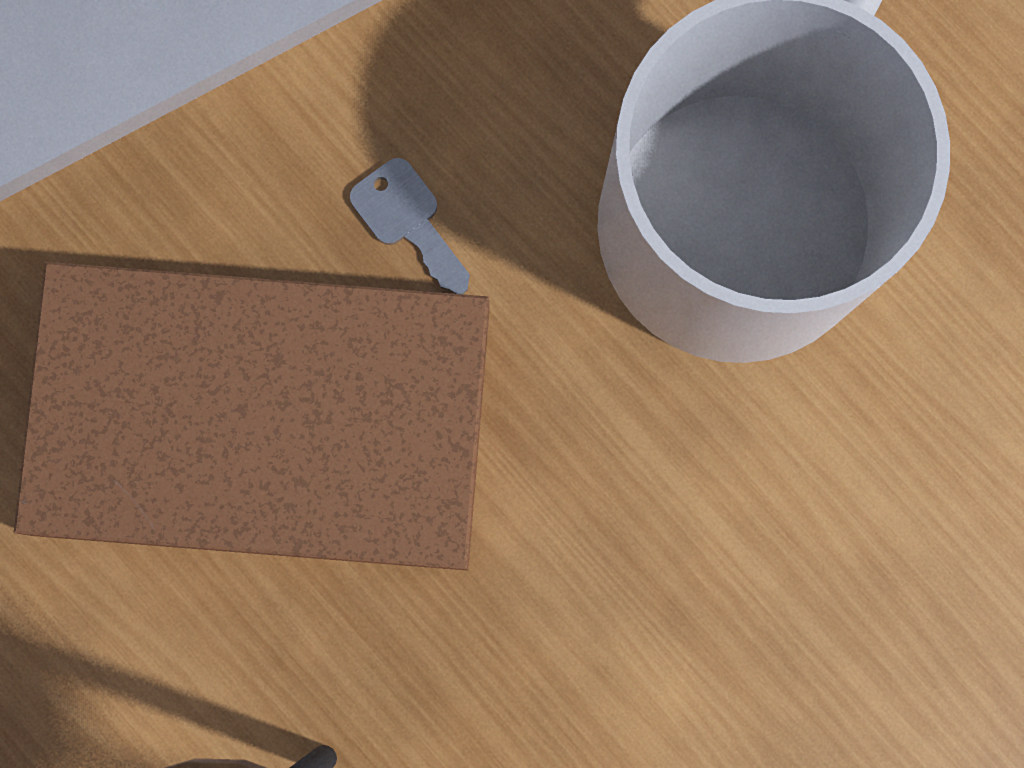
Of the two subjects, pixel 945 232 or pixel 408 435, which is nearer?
pixel 408 435

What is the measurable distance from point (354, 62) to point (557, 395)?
109 mm

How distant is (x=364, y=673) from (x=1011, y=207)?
0.218 meters

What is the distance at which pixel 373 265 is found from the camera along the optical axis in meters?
0.472

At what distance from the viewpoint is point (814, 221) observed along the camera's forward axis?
0.470 meters

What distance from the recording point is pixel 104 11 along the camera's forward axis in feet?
1.544

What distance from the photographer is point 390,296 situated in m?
0.450

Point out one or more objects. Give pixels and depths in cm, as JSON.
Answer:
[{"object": "key", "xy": [408, 219], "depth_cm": 47.1}]

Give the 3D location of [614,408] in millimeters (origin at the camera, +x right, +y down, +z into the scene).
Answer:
(28, 7, 468)

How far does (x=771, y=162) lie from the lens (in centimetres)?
47.3

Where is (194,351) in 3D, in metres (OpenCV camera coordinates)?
(-0.083, -0.008, 0.448)

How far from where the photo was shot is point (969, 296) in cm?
47.2

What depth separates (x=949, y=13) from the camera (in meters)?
0.482

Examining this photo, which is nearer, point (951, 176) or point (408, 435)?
point (408, 435)

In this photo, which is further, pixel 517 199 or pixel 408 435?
pixel 517 199

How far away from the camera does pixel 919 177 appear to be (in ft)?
1.351

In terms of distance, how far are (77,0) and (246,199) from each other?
0.232 ft

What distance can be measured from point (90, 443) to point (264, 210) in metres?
0.081
